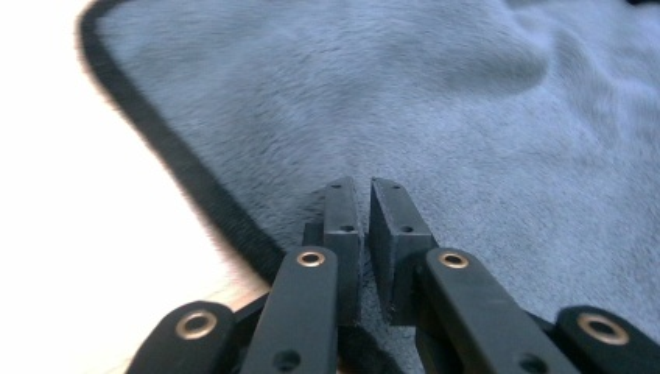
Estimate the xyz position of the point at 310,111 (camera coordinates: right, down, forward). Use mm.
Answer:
(-8, -30, 135)

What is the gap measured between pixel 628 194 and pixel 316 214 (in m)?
0.155

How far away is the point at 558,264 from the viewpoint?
124 mm

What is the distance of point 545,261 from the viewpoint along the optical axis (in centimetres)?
12.3

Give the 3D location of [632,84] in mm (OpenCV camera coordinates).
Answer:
(181, -61, 201)

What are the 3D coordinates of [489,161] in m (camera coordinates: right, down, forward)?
(0.071, -0.012, 0.150)

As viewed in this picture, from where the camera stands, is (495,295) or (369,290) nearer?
(495,295)

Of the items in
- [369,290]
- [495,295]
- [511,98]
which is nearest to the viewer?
[495,295]

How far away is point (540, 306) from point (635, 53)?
213mm

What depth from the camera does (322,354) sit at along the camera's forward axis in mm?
50

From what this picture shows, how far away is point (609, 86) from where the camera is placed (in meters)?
0.195

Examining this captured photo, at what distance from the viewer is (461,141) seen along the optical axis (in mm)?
152

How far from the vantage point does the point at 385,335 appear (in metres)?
0.095

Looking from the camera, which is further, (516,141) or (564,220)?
(516,141)

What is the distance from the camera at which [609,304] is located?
0.118 metres

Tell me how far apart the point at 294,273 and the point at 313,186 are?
0.162ft

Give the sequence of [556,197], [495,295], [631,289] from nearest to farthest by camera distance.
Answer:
1. [495,295]
2. [631,289]
3. [556,197]

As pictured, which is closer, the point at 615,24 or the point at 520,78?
the point at 520,78

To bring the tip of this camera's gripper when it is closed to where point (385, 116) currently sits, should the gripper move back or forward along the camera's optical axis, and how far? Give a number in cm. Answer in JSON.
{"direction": "forward", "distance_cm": 3.4}

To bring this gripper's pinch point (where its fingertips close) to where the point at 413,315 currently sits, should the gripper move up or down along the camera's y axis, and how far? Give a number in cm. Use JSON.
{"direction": "down", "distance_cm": 2.4}

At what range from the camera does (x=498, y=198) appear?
5.42 inches

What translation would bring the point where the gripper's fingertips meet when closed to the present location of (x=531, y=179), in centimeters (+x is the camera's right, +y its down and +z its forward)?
(8.0, -1.1, 3.7)

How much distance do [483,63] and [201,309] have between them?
17.7 centimetres

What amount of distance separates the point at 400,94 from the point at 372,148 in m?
0.040

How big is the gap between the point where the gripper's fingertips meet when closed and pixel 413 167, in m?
0.036

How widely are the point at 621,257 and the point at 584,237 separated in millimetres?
15

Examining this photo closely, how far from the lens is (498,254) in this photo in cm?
12.0
